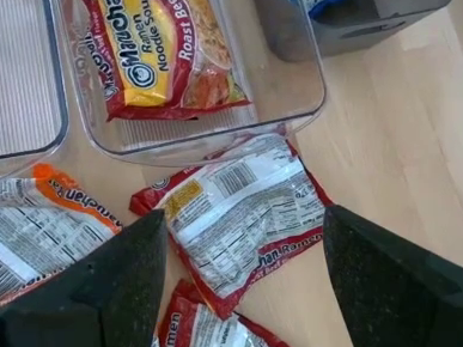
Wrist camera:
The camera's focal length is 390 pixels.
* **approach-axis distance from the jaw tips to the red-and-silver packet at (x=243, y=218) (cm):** 17
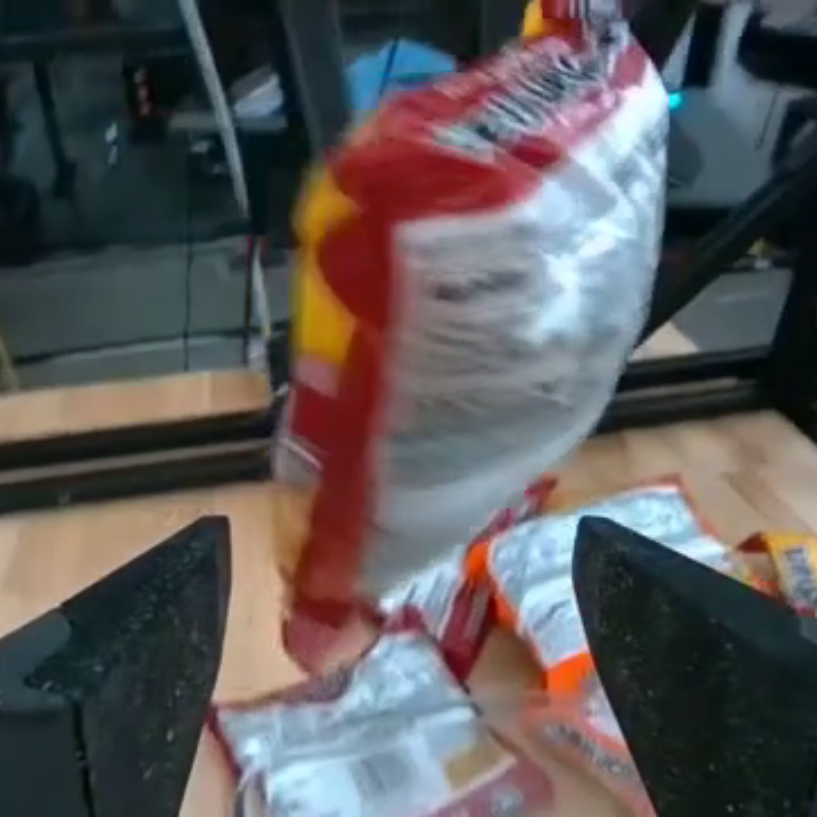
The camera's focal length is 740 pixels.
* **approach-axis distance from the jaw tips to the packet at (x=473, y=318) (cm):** 2
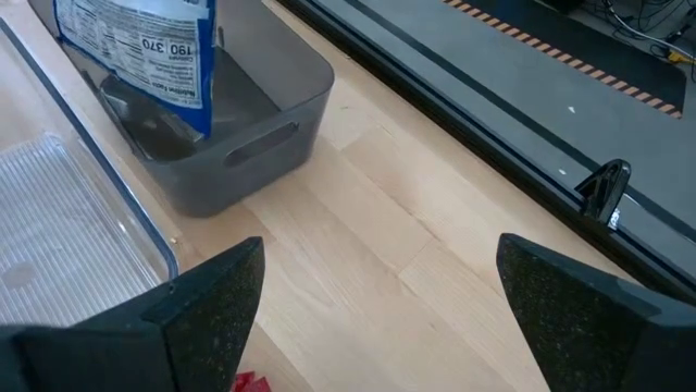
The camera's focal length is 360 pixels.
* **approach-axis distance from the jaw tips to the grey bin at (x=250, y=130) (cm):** 12
